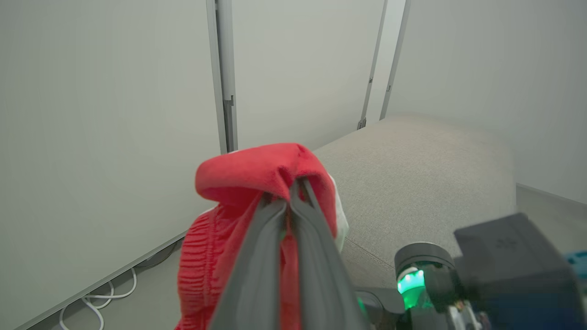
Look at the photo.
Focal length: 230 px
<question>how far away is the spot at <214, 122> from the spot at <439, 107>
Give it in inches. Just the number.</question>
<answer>47.2</answer>
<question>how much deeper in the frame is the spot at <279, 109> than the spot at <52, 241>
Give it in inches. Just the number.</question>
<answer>17.2</answer>
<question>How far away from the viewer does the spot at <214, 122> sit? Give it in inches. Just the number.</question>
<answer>27.8</answer>
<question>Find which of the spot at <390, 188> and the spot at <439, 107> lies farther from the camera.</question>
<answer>spot at <439, 107></answer>
